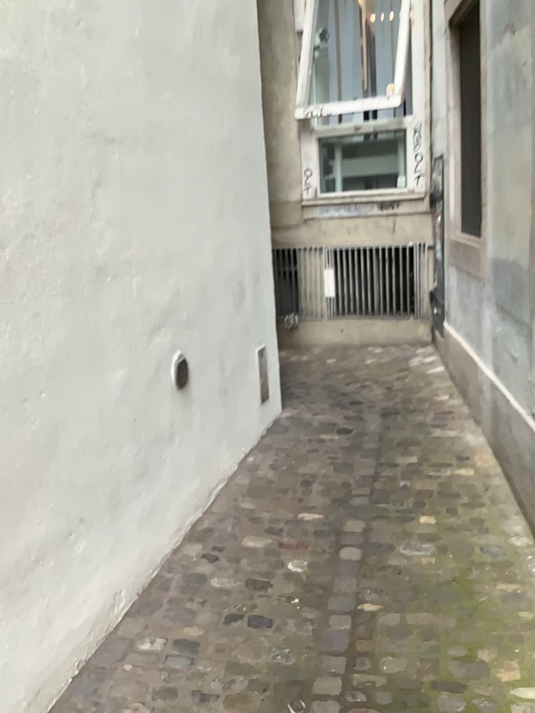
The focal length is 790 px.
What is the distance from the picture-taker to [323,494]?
3.56m

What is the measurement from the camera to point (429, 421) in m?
4.36

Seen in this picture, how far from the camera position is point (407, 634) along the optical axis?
254cm

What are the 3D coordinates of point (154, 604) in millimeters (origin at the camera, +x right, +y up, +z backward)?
(-400, -881, -2774)

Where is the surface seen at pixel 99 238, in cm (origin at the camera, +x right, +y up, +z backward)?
(-56, 39, -263)

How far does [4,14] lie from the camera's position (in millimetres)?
2134

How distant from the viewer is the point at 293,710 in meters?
2.23

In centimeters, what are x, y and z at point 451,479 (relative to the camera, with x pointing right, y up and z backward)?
(84, -57, -361)

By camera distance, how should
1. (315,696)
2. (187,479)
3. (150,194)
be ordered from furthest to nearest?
(187,479)
(150,194)
(315,696)

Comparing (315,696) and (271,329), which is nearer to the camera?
(315,696)

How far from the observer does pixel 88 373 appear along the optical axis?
2559mm

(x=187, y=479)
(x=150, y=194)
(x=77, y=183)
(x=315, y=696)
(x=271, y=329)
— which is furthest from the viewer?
(x=271, y=329)

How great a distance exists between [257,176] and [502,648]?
2855 millimetres

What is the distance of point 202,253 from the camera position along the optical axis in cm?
354

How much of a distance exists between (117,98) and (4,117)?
0.71 m

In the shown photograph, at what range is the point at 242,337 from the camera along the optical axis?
4106mm

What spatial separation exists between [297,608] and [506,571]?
0.77m

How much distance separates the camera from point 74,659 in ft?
8.02

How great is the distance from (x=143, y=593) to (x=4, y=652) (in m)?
0.80

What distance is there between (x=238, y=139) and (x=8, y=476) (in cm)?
250

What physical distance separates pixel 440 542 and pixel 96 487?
4.48 ft

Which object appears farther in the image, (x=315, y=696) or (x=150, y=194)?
(x=150, y=194)
